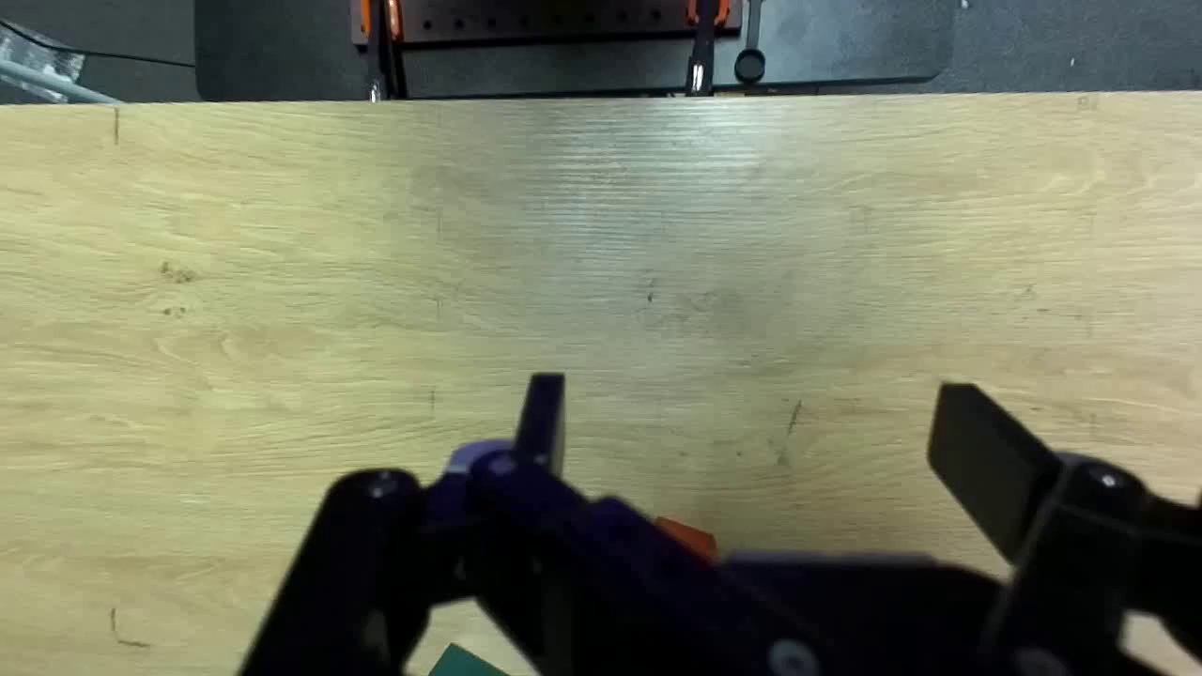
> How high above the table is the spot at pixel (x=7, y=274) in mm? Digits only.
0
